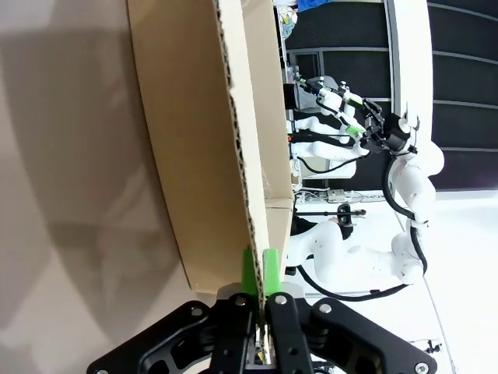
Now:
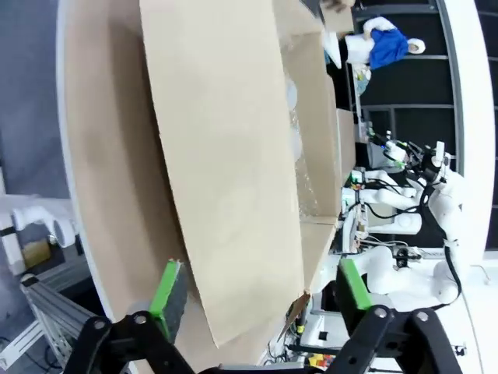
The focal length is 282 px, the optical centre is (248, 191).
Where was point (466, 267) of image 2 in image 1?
[433, 245]
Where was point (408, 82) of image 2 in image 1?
[339, 25]
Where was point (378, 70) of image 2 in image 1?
[305, 13]
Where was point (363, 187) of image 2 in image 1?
[294, 139]
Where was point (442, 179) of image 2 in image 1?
[411, 148]
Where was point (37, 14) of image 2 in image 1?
out of view
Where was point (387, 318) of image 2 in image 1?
on the gripper
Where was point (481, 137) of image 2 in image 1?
[418, 81]
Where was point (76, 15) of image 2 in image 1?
out of view
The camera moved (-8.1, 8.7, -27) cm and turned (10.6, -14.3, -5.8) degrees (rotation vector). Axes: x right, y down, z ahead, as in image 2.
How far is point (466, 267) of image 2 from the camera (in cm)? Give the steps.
Same point in image 1: (433, 245)
Lens distortion: too large to triangulate
Estimated depth ≈ 85.1 cm
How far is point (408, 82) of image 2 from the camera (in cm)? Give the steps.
Same point in image 1: (339, 25)
Lens distortion: too large to triangulate
Estimated depth ≈ 389.4 cm
